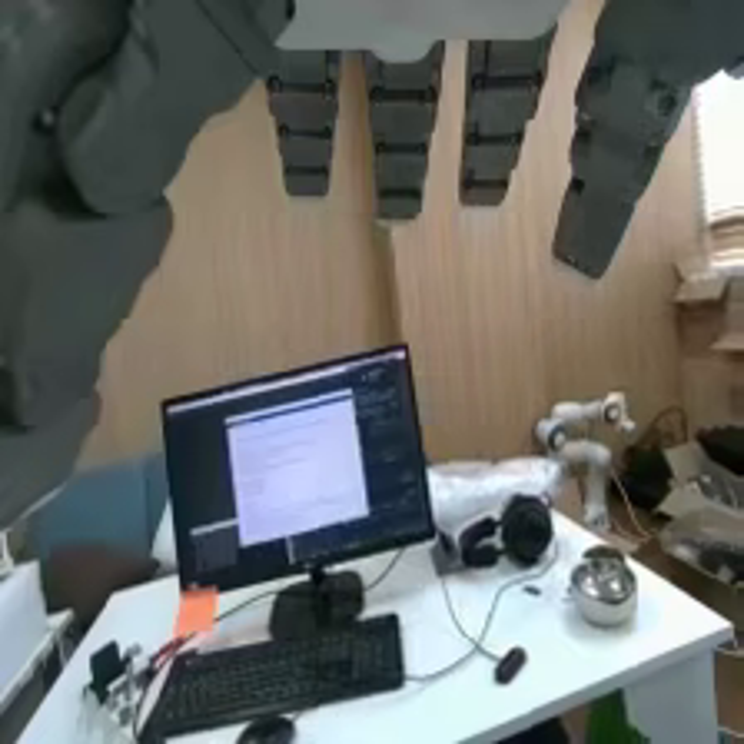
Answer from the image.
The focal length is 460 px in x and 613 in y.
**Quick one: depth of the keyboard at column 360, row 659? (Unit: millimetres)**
805 mm

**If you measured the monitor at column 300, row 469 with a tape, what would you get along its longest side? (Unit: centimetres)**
54 cm

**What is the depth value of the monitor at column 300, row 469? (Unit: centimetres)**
98 cm

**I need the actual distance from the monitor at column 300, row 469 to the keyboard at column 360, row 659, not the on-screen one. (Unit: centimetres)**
31 cm

